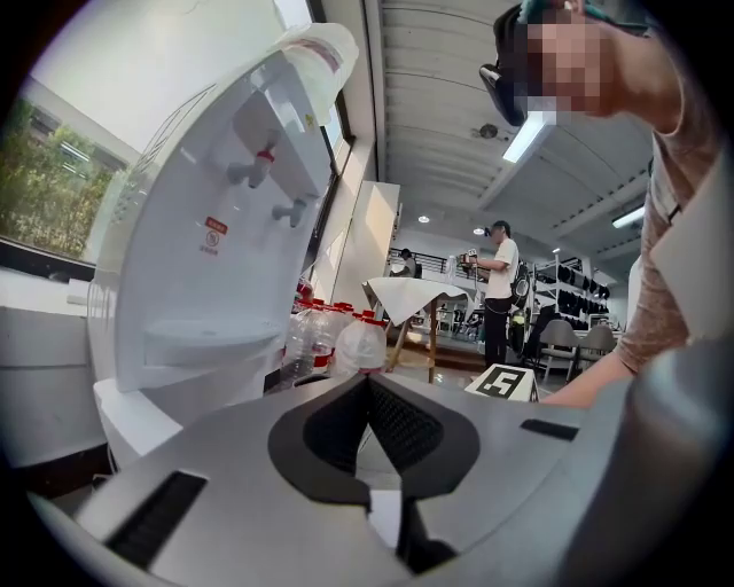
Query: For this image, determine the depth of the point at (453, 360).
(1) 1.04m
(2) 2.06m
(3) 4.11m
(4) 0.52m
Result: 2
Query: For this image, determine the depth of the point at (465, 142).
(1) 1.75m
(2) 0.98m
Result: 1
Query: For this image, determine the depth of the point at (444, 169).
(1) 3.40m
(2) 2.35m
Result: 2
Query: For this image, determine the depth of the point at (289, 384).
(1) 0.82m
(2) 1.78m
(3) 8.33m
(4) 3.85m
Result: 1
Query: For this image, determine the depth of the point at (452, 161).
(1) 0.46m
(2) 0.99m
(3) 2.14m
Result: 3
